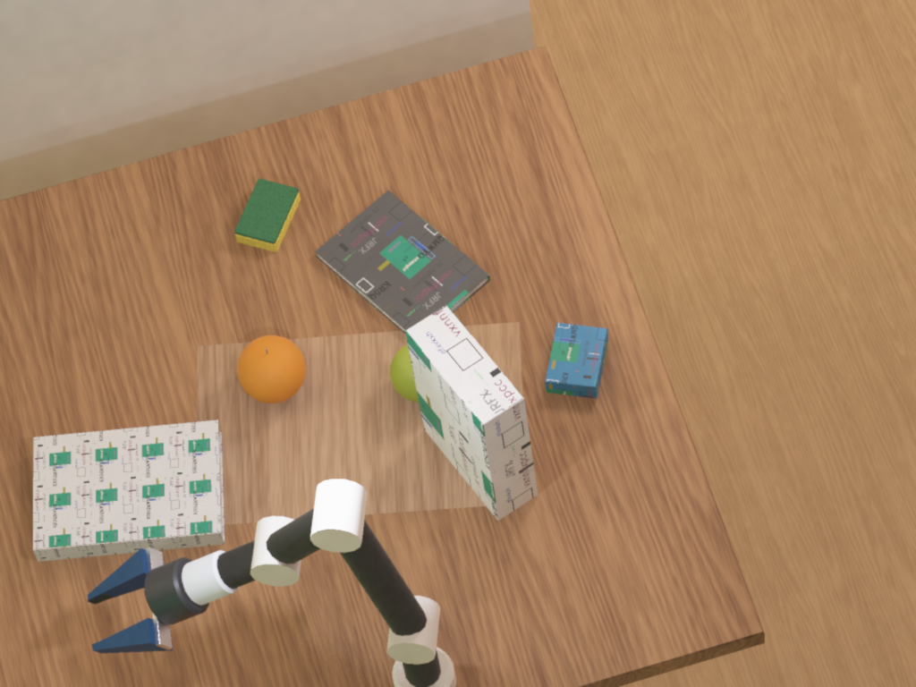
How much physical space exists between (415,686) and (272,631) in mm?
202

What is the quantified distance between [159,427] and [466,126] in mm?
581

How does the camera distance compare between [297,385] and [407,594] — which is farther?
[297,385]

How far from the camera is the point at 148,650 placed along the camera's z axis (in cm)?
402.4

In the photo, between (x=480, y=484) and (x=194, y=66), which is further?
(x=194, y=66)

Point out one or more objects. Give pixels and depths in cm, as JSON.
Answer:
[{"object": "book", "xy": [128, 490], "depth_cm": 426.0}, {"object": "sponge", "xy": [267, 215], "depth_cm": 445.5}]

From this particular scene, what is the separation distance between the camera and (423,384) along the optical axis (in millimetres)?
4172

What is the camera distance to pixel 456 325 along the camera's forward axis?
410.2cm

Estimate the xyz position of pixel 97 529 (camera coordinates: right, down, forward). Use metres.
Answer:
(-0.433, 0.223, 4.236)

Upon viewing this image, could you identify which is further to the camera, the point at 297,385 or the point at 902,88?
the point at 902,88

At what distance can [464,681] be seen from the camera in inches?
162.36

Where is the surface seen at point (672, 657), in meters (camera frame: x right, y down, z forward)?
(0.250, 0.366, 4.117)

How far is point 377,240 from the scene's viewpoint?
443.6cm

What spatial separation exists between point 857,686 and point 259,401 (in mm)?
1137

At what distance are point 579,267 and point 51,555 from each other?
0.747 metres

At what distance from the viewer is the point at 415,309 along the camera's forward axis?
4378 millimetres

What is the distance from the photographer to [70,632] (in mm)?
4202

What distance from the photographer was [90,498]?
13.973 ft
